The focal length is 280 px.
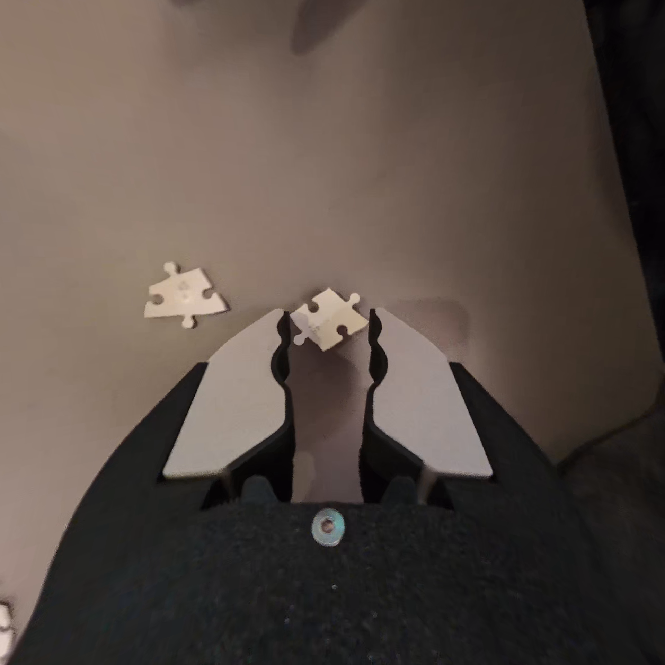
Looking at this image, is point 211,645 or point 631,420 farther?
point 631,420

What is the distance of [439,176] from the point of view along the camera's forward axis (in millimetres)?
158

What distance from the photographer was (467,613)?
0.040 m

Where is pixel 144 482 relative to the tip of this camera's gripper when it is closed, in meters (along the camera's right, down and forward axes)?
(-0.039, 0.042, -0.084)

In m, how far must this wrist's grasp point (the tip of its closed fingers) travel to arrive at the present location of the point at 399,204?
0.075

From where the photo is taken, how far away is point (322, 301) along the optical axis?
0.474 feet

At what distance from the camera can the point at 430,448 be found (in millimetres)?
66

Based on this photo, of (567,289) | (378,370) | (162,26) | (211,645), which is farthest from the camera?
(567,289)

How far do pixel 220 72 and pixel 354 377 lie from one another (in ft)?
0.567

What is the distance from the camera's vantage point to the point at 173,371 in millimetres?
152

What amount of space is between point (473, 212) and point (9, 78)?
9.42 inches

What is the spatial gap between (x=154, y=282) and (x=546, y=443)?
25.6 cm

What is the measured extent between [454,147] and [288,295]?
0.412 ft

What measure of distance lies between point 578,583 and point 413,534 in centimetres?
2.7

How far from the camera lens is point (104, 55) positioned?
133 mm

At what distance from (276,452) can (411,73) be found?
0.196 metres

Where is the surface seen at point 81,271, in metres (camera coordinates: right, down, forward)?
(-0.127, -0.031, 0.141)

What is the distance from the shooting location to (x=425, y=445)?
0.219 ft

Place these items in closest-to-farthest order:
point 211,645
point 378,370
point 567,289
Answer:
point 211,645 < point 378,370 < point 567,289

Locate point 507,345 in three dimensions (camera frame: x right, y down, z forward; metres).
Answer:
(0.108, 0.008, 0.173)

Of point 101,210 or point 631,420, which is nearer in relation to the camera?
point 101,210

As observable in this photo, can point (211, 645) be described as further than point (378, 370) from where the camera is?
No

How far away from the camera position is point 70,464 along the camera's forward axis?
15.0 cm

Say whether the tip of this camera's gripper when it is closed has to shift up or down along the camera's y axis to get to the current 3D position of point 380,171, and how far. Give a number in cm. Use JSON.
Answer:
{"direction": "up", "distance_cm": 7.9}

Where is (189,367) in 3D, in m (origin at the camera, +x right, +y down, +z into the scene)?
(-0.078, 0.019, 0.153)

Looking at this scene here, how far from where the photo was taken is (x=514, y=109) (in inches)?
6.25

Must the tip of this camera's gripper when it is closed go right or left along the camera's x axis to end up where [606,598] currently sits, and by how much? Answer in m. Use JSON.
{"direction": "right", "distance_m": 0.045}
